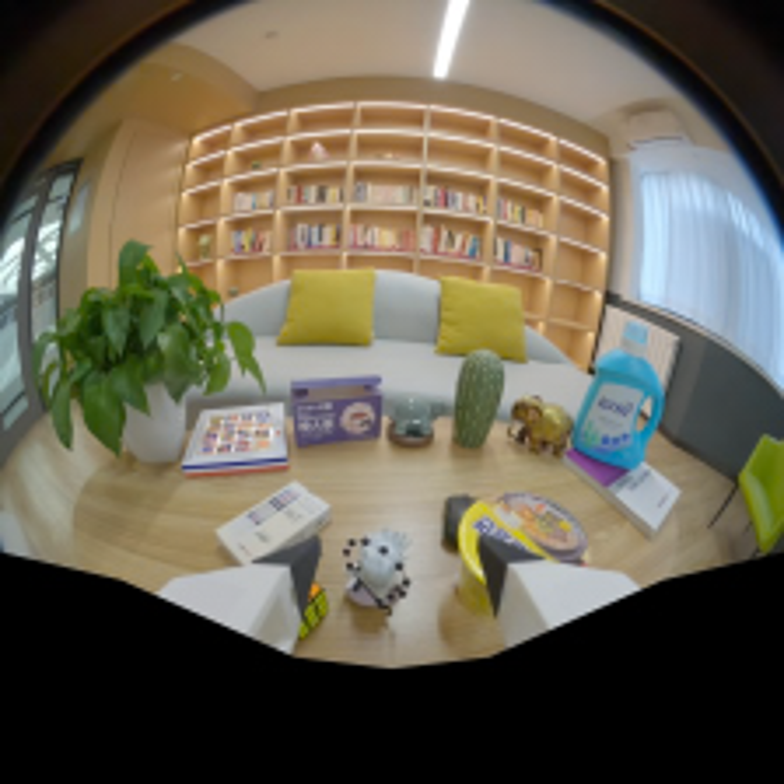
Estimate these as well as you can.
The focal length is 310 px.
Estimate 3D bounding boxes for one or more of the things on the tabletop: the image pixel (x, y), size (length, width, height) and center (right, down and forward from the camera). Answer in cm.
white spotted figurine: [379, 572], [6.2, 4.6, 10.0], [-1.2, 18.1, 26.1] cm

